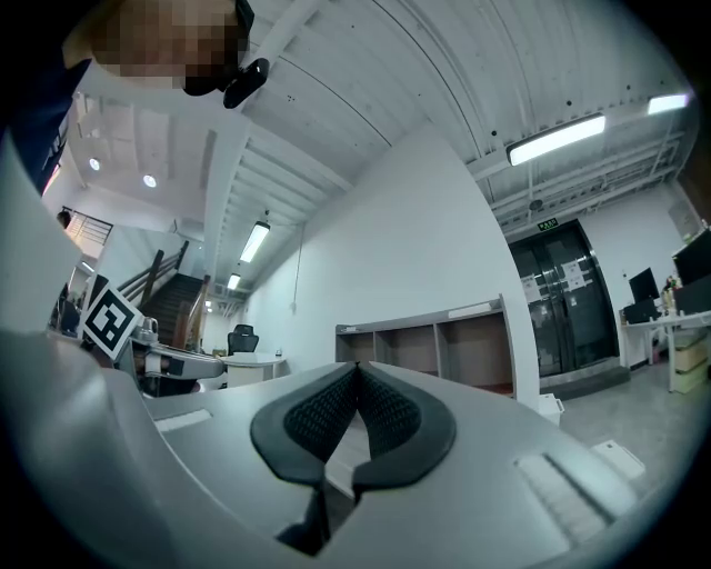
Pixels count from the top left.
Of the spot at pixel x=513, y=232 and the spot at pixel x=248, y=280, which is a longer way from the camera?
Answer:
The spot at pixel x=248, y=280, by depth.
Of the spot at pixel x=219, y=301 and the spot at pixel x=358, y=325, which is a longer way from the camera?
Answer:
The spot at pixel x=219, y=301, by depth.
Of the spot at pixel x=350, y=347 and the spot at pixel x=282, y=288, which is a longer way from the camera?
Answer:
The spot at pixel x=282, y=288, by depth.
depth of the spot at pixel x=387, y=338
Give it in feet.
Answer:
Maybe 2.7 feet.
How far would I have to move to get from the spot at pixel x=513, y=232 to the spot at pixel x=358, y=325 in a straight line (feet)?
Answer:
I'd say 9.9 feet.
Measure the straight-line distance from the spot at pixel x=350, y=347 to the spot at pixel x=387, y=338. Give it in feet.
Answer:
I get 1.0 feet.
